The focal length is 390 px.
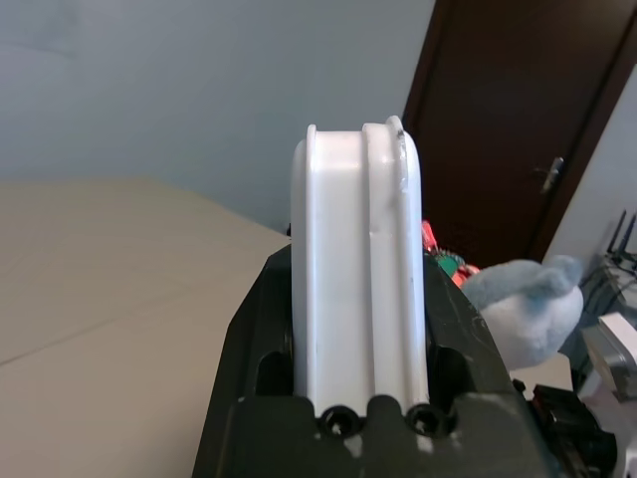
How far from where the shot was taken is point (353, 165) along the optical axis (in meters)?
0.088

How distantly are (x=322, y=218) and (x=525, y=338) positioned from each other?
0.634 feet

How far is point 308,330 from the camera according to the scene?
0.270ft

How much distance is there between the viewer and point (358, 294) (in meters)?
0.084

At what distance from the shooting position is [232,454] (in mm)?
60

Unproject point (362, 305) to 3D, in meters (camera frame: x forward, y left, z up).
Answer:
(0.083, -0.009, -0.013)

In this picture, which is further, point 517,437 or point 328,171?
point 328,171

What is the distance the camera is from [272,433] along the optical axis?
0.205ft

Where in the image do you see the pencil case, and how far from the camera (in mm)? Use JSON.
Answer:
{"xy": [360, 269], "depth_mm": 84}

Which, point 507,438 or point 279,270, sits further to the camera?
point 279,270

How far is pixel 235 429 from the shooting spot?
0.209 ft

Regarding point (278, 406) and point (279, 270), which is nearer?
point (278, 406)

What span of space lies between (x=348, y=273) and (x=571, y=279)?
194 mm

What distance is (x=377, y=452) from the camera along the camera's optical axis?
59 millimetres

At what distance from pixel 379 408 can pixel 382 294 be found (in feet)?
0.079

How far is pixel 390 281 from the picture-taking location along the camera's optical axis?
8.3 cm

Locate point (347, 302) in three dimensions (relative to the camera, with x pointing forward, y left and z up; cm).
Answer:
(8.4, -0.6, -1.3)
